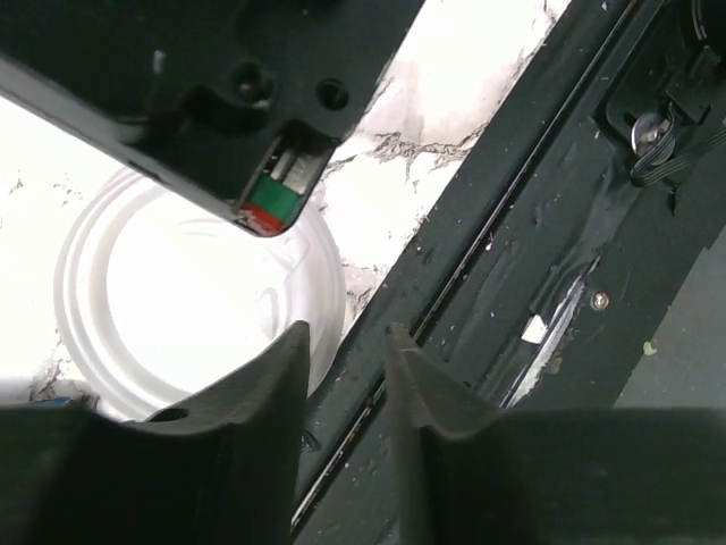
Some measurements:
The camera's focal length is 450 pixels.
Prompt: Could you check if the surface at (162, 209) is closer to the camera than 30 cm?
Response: Yes.

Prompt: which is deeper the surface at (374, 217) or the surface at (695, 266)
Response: Farther: the surface at (695, 266)

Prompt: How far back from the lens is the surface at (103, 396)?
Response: About 19.9 cm from the camera.

